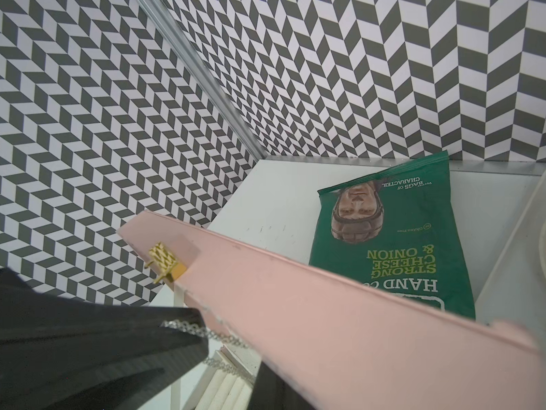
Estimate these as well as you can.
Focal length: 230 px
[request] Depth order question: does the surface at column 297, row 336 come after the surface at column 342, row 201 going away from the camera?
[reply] nope
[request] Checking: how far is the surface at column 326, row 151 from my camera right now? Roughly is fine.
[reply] 482 mm
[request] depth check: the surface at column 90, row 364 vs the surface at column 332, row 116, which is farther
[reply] the surface at column 332, row 116
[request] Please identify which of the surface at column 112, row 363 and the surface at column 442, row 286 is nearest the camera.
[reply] the surface at column 112, row 363
